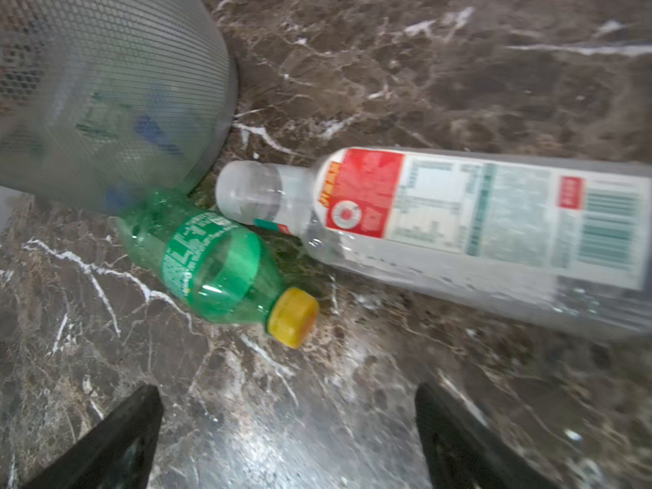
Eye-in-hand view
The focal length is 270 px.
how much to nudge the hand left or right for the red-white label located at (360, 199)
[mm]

Right by 34 mm

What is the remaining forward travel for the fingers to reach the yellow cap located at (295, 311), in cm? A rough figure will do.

5 cm

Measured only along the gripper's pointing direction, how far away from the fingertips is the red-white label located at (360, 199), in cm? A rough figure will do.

6 cm

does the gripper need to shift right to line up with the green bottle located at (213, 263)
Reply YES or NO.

NO

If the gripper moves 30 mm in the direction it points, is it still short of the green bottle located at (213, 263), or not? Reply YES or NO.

YES

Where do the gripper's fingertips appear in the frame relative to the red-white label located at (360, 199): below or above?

Below

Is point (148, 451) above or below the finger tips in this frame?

Below

